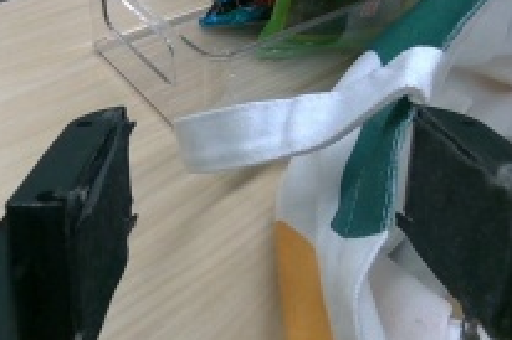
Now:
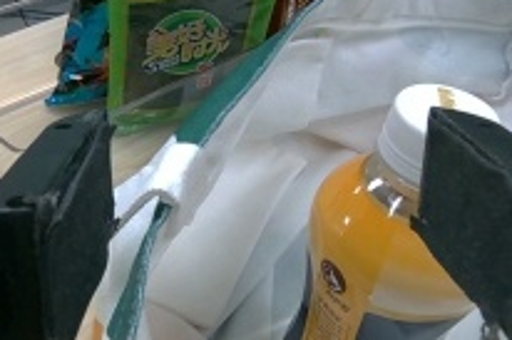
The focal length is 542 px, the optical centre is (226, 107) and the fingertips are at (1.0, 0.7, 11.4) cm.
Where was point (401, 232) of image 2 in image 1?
out of view
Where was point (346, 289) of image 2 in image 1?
out of view
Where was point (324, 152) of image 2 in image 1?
[492, 93]
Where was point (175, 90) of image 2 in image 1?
[339, 17]
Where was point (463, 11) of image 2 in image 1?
out of view
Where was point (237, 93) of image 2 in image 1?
[475, 2]
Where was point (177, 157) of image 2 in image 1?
[421, 58]
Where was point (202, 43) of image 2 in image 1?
out of view
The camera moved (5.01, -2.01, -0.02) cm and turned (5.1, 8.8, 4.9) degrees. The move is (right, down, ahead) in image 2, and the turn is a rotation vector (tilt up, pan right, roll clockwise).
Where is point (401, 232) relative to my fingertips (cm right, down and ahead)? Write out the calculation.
In image 1: out of view, so can't triangulate
Depth ~ 15.5 cm
Right of the camera = (x - centre x) * depth / focal length = (401 - 226) * 15.5 / 542 = 5.0 cm
Down from the camera = (y - centre y) * depth / focal length = (232 - 107) * 15.5 / 542 = 3.6 cm
Offset = (right, down, depth) - fingertips = (5.0, 3.6, 15.5) - (1.0, 0.7, 11.4) = (4.0, 2.9, 4.1) cm
Between the fingers? no
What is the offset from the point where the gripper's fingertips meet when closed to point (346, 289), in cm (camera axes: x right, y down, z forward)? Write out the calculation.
In image 1: out of view, so can't triangulate
Depth ~ 16.4 cm
Right of the camera = (x - centre x) * depth / focal length = (346 - 226) * 16.4 / 542 = 3.6 cm
Down from the camera = (y - centre y) * depth / focal length = (289 - 107) * 16.4 / 542 = 5.5 cm
Offset = (right, down, depth) - fingertips = (3.6, 5.5, 16.4) - (1.0, 0.7, 11.4) = (2.6, 4.8, 5.0) cm
Between the fingers? no
